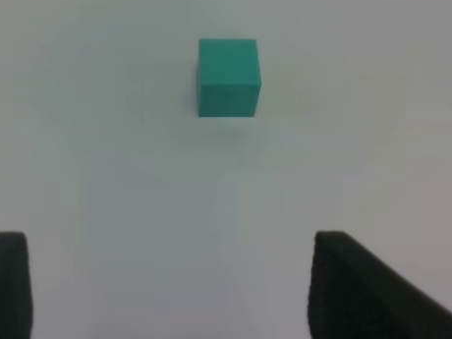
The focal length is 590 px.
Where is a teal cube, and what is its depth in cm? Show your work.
Location: (228, 75)
Edge pixels: (228, 38), (228, 117)
Apparent size = 117 − 38 = 79 px
Actual size ≈ 5.5 cm
Depth = focal length × actual size ÷ apparent size = 590 × 5.5 ÷ 79 = 41.1 cm
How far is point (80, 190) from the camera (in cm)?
37.9
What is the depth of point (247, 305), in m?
0.336
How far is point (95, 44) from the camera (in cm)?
45.6
